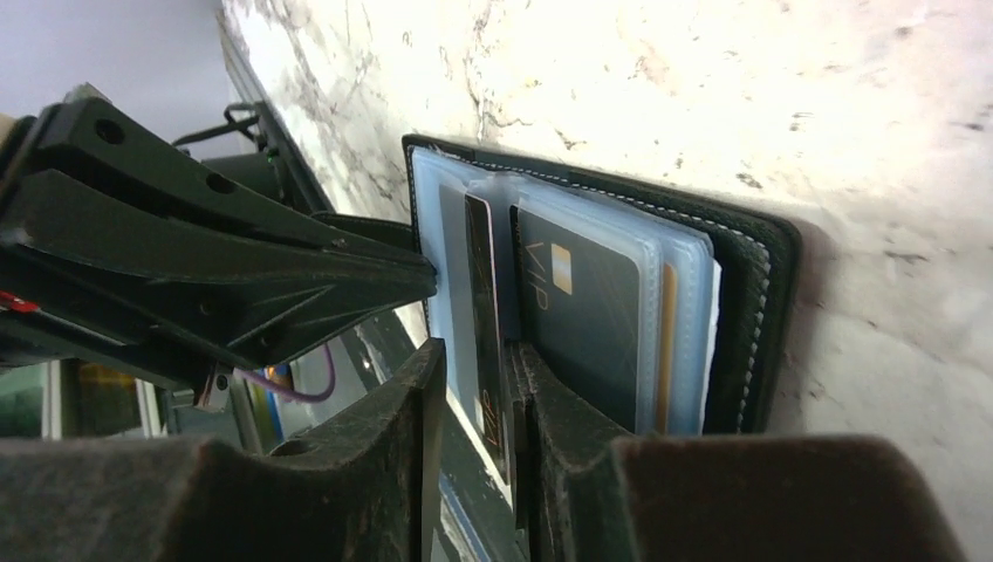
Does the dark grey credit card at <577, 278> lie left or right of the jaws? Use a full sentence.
Aligning the TCP with the dark grey credit card at <577, 278> requires a shift to the right.
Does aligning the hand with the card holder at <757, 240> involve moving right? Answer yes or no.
Yes
